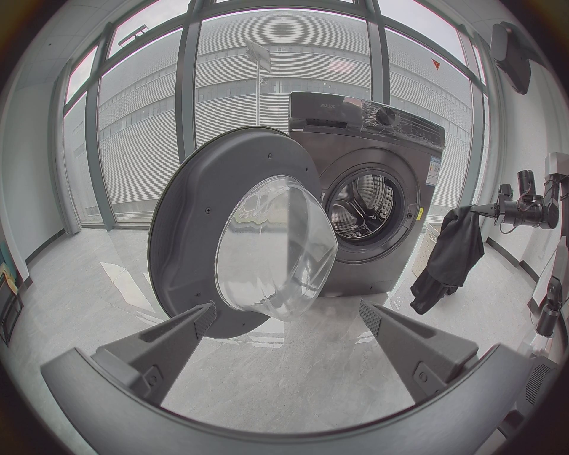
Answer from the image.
Input: depth from camera for the spot at column 310, row 190
(in cm)
Output: 37.9
Input: depth from camera for the spot at column 391, row 176
(in cm)
Output: 45.1
Input: depth from camera for the spot at column 351, row 288
(in cm)
Output: 69.2
Input: depth from camera for the spot at column 335, row 188
(in cm)
Output: 48.4
